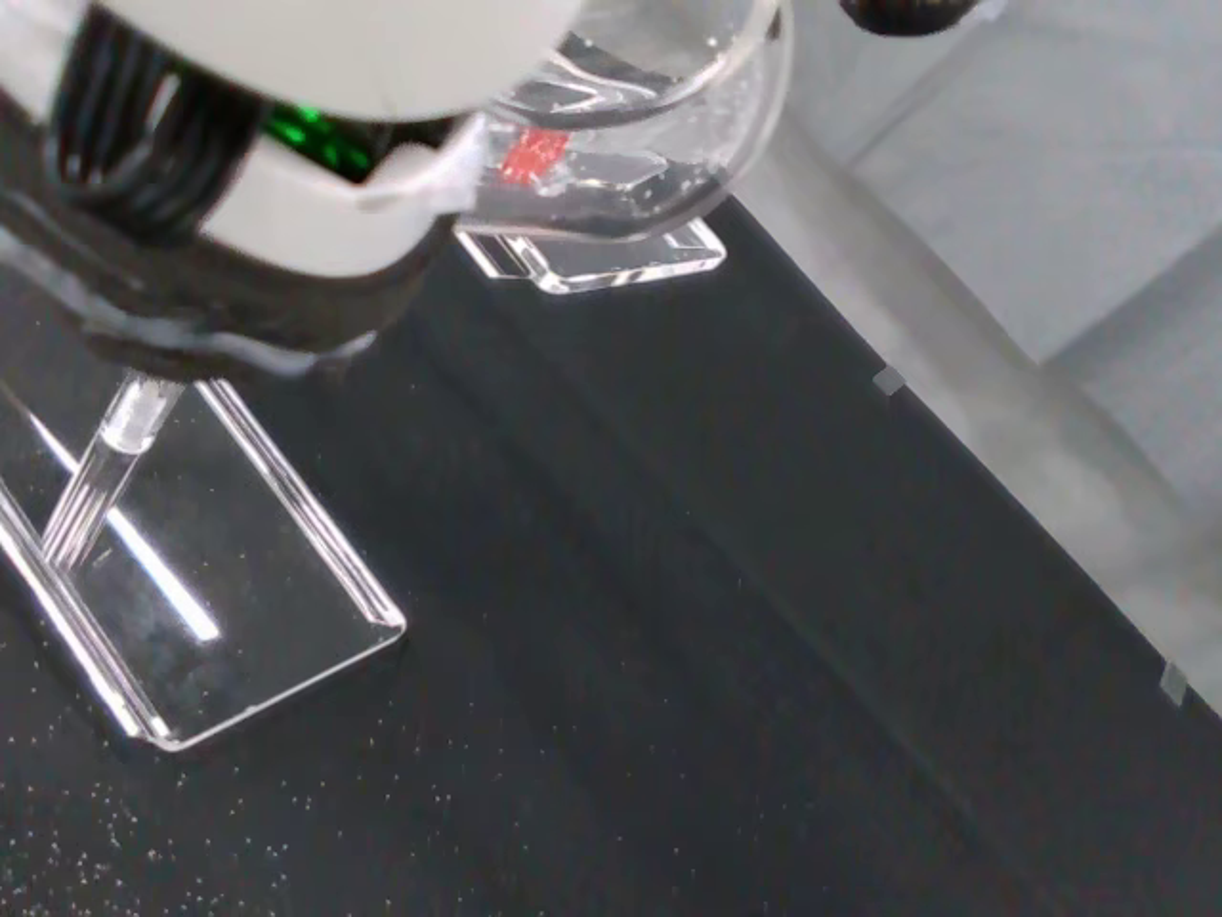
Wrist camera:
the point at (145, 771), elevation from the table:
0 millimetres
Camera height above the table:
293 millimetres
